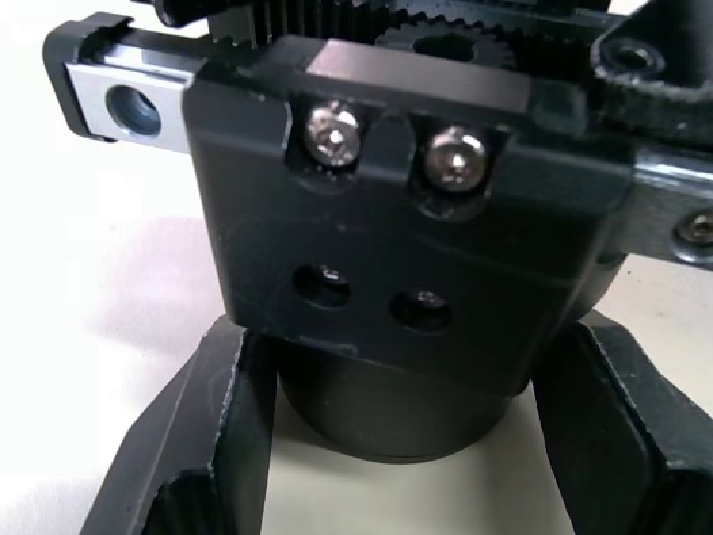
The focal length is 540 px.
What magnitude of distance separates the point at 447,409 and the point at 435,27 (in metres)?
0.050

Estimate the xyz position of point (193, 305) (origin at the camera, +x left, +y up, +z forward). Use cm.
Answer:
(3.3, -0.8, 10.7)

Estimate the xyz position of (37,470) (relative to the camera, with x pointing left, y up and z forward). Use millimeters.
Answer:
(52, -33, 85)

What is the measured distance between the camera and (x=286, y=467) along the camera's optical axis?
0.294 feet

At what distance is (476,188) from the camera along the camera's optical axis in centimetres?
5.2

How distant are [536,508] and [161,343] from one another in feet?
0.239

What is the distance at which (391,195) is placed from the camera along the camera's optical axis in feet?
0.170

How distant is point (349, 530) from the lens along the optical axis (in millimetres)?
83

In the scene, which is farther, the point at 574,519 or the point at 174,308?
the point at 174,308

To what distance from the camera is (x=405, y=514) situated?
3.35 inches

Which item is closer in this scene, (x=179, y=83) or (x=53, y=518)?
(x=179, y=83)

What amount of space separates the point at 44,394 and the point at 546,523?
3.51 inches

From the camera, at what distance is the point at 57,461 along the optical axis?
0.086 metres

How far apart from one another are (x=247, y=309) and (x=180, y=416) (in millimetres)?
15

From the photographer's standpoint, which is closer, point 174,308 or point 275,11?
point 275,11

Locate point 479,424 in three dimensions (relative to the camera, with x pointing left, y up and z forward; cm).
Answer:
(-2.0, -2.5, 8.5)

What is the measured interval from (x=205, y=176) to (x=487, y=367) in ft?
0.123

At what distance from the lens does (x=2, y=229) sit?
119mm

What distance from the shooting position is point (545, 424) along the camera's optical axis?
84mm

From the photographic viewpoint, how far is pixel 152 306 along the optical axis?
0.106m

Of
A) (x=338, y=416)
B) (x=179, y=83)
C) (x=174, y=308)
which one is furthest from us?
(x=174, y=308)

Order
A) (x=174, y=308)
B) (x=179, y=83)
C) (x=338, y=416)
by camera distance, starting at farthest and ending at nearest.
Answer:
(x=174, y=308)
(x=338, y=416)
(x=179, y=83)

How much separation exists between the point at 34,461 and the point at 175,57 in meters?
0.070
